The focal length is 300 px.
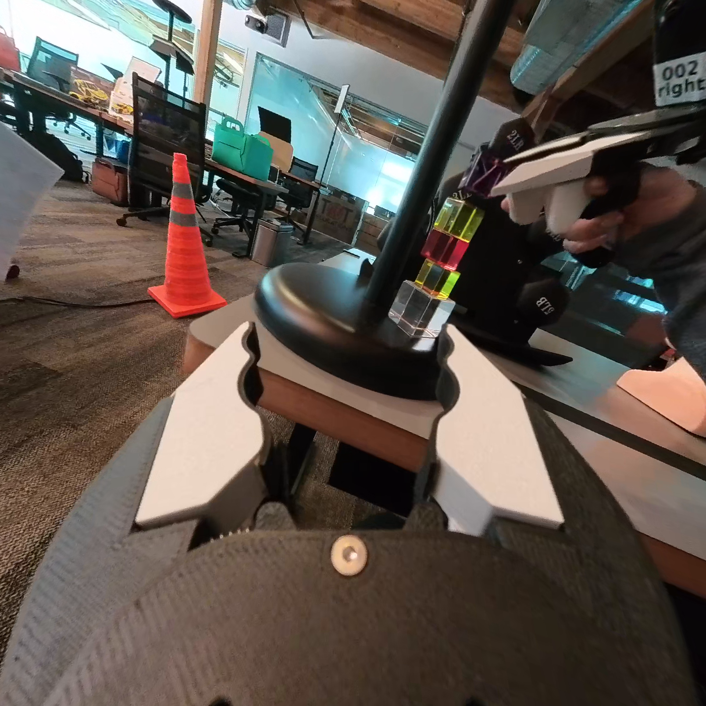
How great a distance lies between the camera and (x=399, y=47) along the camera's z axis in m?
4.677

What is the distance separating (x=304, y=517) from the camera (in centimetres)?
85.5

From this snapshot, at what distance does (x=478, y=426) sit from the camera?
0.079 metres

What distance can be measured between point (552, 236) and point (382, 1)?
5.522m

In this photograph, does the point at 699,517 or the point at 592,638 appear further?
the point at 699,517

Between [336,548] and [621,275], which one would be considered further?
[621,275]

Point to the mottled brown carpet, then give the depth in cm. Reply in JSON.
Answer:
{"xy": [76, 343], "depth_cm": 110.7}

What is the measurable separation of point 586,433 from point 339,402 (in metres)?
0.290

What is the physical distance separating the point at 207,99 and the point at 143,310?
4986mm

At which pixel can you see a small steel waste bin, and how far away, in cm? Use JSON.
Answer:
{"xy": [269, 242], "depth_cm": 276.1}

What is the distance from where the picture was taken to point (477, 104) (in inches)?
190.69

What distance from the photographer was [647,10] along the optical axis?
7.415 ft

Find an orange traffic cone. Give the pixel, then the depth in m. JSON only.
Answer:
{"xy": [183, 244], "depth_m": 1.416}

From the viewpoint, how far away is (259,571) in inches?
1.89

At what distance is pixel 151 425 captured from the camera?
0.079 metres

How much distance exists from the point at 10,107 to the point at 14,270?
232.6cm

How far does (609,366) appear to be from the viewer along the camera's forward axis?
76.9 centimetres

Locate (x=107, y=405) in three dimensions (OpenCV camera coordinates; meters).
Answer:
(-0.773, 0.166, 0.933)

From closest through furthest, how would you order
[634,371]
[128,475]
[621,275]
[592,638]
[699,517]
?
[592,638], [128,475], [699,517], [634,371], [621,275]

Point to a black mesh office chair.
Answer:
(164, 145)

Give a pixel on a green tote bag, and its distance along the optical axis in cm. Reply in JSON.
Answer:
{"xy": [241, 150], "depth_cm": 228.7}

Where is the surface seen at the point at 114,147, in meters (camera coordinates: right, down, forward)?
(-2.834, -2.442, 3.515)

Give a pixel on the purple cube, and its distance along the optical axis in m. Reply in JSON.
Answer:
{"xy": [482, 174], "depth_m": 0.231}
